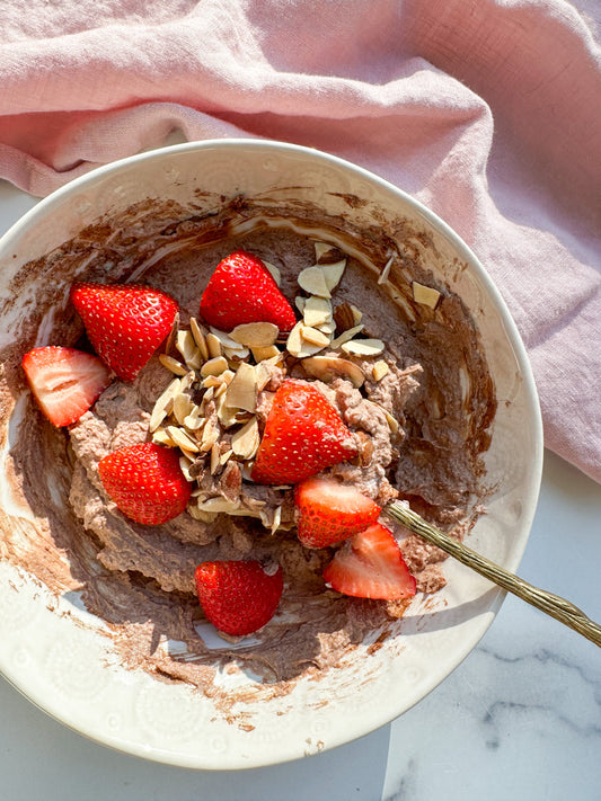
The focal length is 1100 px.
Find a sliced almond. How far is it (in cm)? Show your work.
Pixel: (334, 370)
Endpoints: (302, 363), (364, 376)
Apparent size = √((364 − 302)² + (376 − 363)²) = 63 px
True size ≈ 2.1 cm
Depth = focal length × true size ÷ apparent size = 1100 × 2.1 ÷ 63 = 36.7 cm
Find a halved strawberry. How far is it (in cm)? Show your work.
Pixel: (124, 322)
Endpoints: (73, 285), (158, 346)
Apparent size = √((158 − 73)² + (346 − 285)²) = 105 px
True size ≈ 3.3 cm
Depth = focal length × true size ÷ apparent size = 1100 × 3.3 ÷ 105 = 34.6 cm
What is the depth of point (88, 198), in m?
0.340
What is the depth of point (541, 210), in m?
0.402
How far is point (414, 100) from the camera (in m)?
0.377
